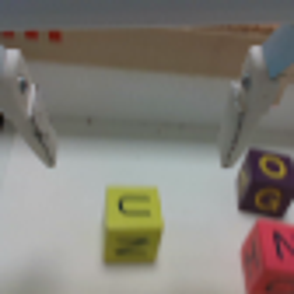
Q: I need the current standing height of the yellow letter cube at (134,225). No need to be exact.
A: Its top is 37 mm up.
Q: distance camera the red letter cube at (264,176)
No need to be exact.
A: About 272 mm.
